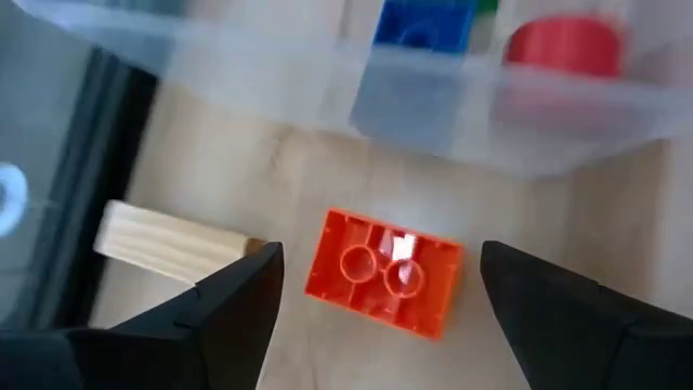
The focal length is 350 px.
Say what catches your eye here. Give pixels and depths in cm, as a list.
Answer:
- plain wooden bar [173, 239]: 15.3 cm
- orange-red studded brick [381, 273]: 12.3 cm

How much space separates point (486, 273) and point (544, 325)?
2.7 cm

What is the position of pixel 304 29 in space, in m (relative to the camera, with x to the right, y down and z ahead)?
(-0.022, -0.081, 0.169)

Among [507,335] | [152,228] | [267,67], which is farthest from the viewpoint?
[152,228]

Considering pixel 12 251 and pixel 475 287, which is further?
pixel 12 251

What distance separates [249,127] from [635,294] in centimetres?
16.5

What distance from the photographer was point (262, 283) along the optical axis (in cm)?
8.7

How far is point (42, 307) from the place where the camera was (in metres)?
0.163

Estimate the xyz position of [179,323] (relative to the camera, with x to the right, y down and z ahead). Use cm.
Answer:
(-2.9, 2.1, 5.9)

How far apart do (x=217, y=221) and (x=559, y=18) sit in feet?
0.508

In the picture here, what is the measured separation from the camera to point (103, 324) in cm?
17.1

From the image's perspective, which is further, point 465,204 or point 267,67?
point 465,204

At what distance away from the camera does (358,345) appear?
136mm

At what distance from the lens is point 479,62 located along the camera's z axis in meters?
0.142

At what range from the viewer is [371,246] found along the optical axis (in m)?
0.125

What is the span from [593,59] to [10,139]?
289 millimetres

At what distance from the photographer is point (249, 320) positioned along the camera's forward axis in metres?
0.080

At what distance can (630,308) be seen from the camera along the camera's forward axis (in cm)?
6.4
